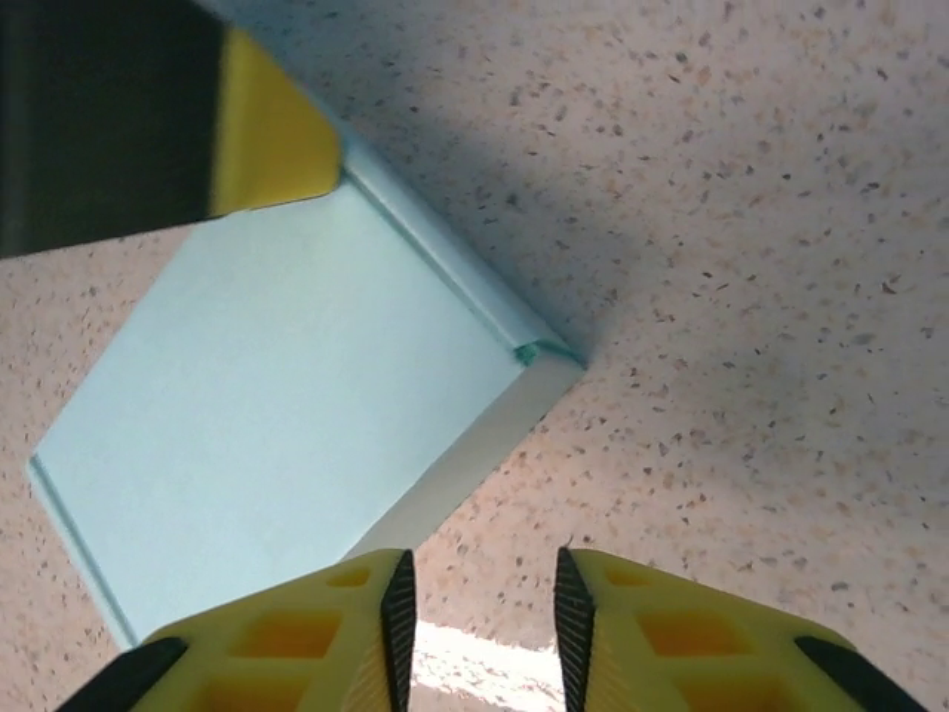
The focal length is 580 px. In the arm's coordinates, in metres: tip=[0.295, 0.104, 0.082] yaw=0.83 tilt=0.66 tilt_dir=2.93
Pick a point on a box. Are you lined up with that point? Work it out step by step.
Box: at (298, 430)
Where the gripper would land if lowered vertically: (581, 510)
Error right in the image ~ -0.063 m
Error up in the image ~ 0.023 m
Image right, in the arm's axes = (cos(yaw), sin(yaw)) = (cos(0.83), sin(0.83)) = (0.675, 0.738)
Image up, in the arm's axes = (-sin(yaw), cos(yaw)) = (-0.738, 0.675)
Move = error right * image right + error up * image up = -0.063 * (0.675, 0.738) + 0.023 * (-0.738, 0.675) = (-0.059, -0.031) m
Goal = tip + move = (0.295, 0.104) + (-0.059, -0.031) = (0.236, 0.073) m
Length of the move = sqrt((-0.059)**2 + (-0.031)**2) = 0.067 m
Lined up (within 0.02 m)? 0.067 >= 0.02, so no
